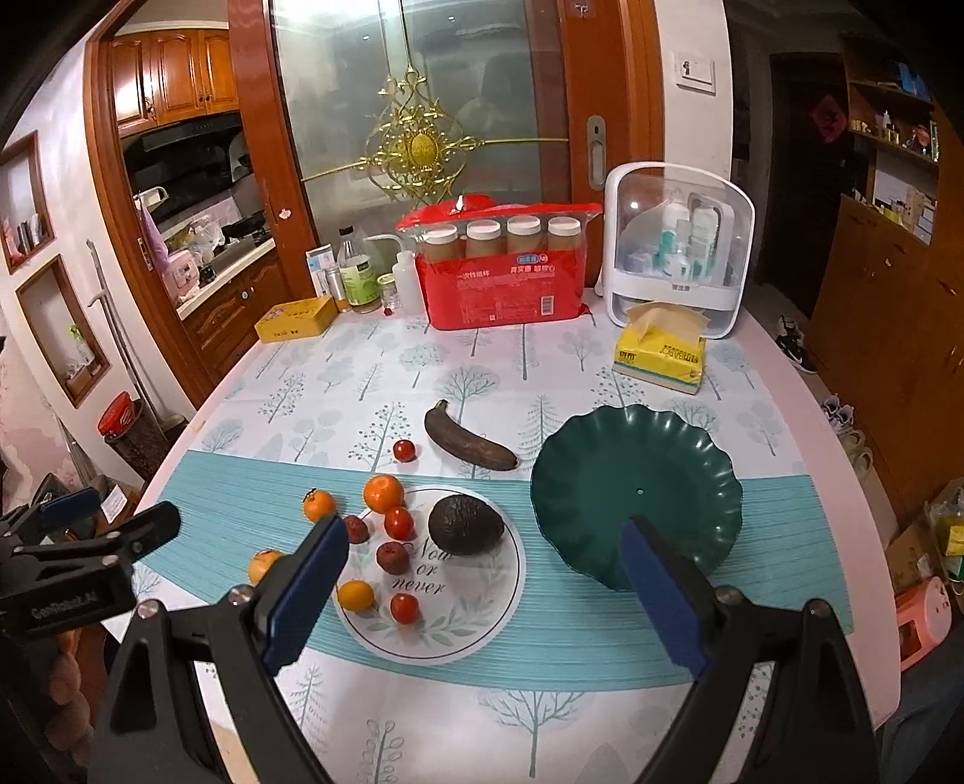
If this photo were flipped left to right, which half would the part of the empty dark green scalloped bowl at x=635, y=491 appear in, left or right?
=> left
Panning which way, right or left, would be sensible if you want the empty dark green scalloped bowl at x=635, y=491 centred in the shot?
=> right
